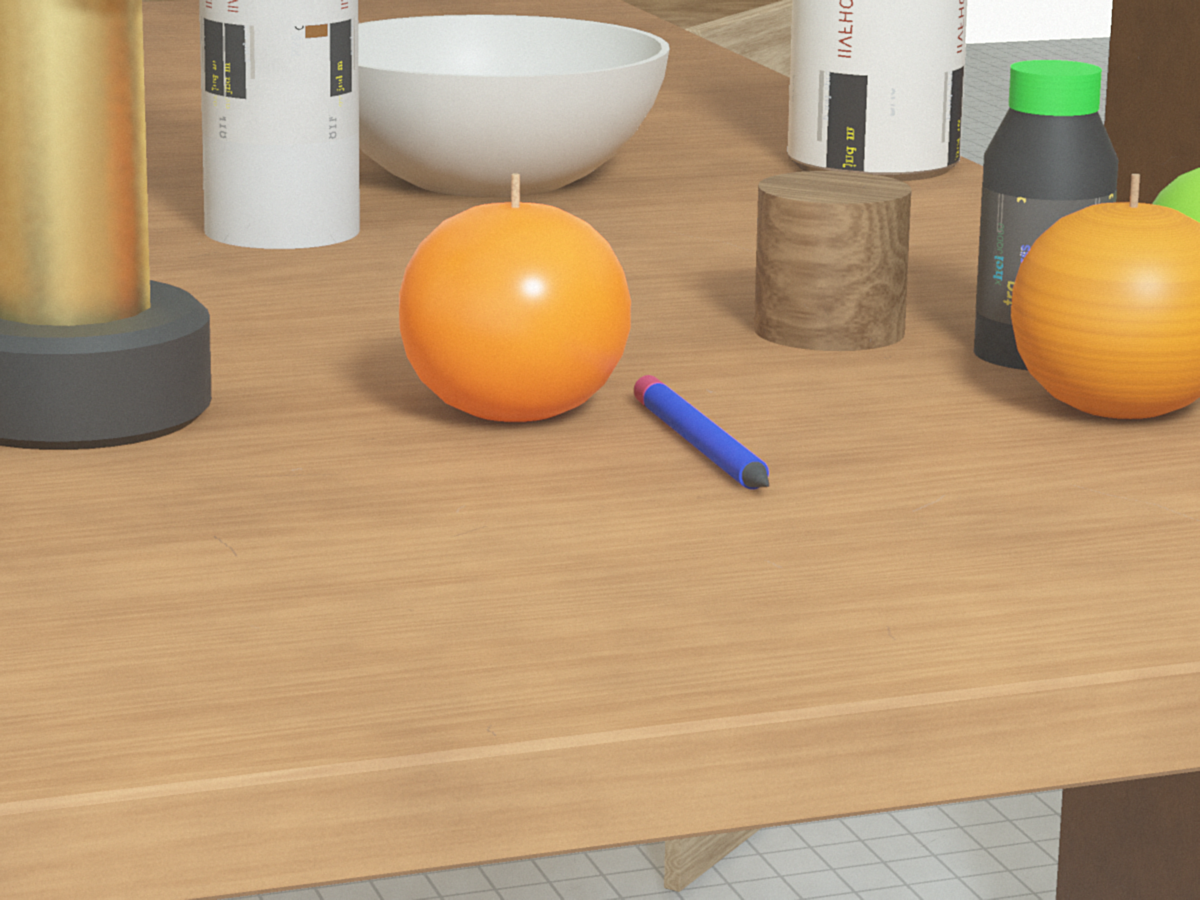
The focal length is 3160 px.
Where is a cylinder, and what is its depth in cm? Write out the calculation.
Location: (832, 260)
Edge pixels: (756, 258), (907, 263)
Size in pixels = √((907 − 756)² + (263 − 258)²) = 151 px
Physical size ≈ 5.2 cm
Depth = focal length × physical size / size in pixels = 3160 × 5.2 / 151 = 108.8 cm
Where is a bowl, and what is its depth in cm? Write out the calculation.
Location: (502, 112)
Edge pixels: (359, 106), (651, 106)
Size in pixels = 651 − 359 = 292 px
Physical size ≈ 12.0 cm
Depth = focal length × physical size / size in pixels = 3160 × 12.0 / 292 = 129.9 cm
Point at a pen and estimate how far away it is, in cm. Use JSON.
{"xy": [702, 433], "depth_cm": 95.0}
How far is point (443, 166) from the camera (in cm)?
126.7
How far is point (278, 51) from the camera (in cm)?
117.9
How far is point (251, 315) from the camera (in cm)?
110.5
